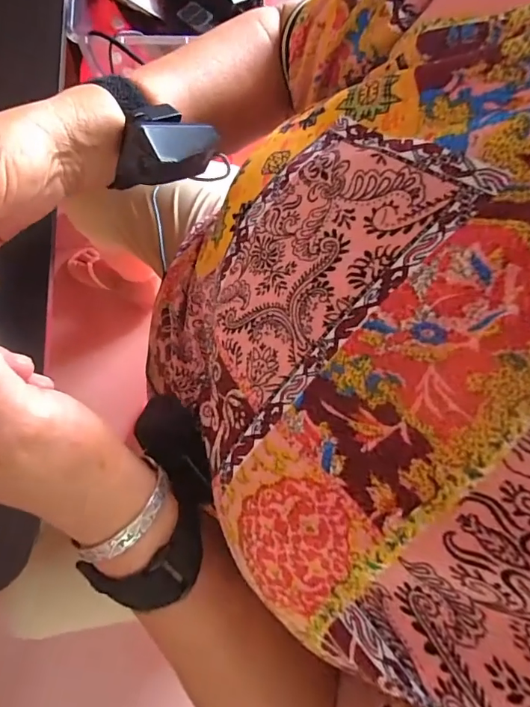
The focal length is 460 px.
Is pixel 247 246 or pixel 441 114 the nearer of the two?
pixel 441 114

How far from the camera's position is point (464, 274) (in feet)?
0.55

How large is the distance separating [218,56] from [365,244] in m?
0.19

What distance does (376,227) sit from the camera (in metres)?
0.19

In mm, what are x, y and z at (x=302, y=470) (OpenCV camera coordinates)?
(10, 41, 204)

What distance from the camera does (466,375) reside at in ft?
0.56

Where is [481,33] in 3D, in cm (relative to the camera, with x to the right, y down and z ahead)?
(7.8, -12.2, 17.0)

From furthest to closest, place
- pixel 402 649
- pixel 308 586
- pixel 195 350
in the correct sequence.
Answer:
pixel 195 350 > pixel 308 586 > pixel 402 649

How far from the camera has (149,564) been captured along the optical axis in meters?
0.23

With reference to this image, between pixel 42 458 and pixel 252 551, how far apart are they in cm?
9.8

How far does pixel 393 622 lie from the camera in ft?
0.62

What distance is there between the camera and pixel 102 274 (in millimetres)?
997

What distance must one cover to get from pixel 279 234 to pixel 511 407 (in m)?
0.11

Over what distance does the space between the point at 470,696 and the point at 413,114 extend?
0.629 ft

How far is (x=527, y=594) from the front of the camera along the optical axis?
159 millimetres

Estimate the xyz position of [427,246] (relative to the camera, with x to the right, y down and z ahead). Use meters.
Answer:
(0.056, -0.043, 0.180)

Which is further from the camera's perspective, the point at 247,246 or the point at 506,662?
the point at 247,246

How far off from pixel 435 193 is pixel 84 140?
0.18 m

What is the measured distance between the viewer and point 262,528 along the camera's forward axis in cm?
21.4

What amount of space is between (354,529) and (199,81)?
25.6 cm

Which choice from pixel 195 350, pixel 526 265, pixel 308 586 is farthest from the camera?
pixel 195 350

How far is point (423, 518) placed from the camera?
0.581 feet

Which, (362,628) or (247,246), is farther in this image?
(247,246)
